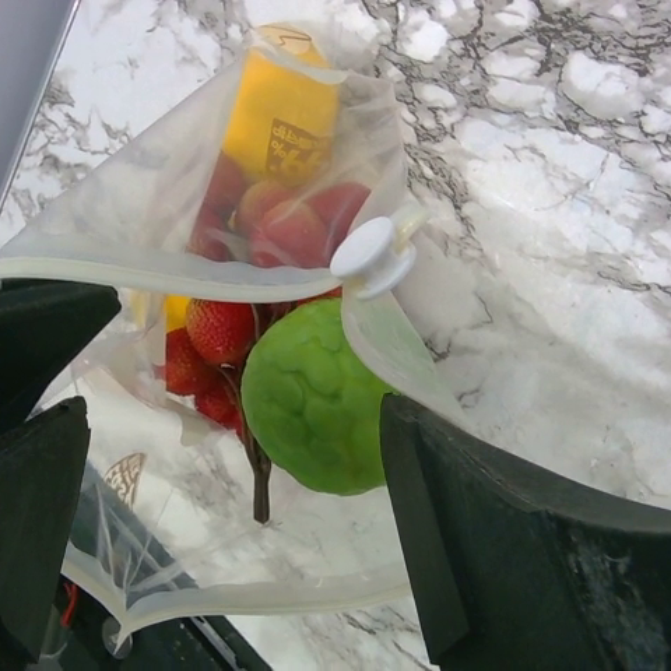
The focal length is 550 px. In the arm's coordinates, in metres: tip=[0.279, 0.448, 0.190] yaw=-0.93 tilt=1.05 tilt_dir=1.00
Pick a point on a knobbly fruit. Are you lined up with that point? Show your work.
Knobbly fruit: at (311, 399)
Where the gripper would land if lowered vertically: (310, 404)
Error right in the picture ≈ 0.000 m
Error up in the picture ≈ 0.002 m
Picture right, in the arm's axes = (cos(yaw), sin(yaw)) = (cos(-0.93), sin(-0.93)) = (0.598, -0.802)
Picture up, in the arm's axes = (-sin(yaw), cos(yaw)) = (0.802, 0.598)
Move = error right × picture right + error up × picture up = 0.000 × (0.598, -0.802) + 0.002 × (0.802, 0.598) = (0.002, 0.001) m
New position = tip + move = (0.279, 0.448) + (0.002, 0.001) = (0.281, 0.449) m
Distance to move = √(0.002² + 0.001²) = 0.002 m
Lined up (within 0.02 m)? 0.002 < 0.02, so yes
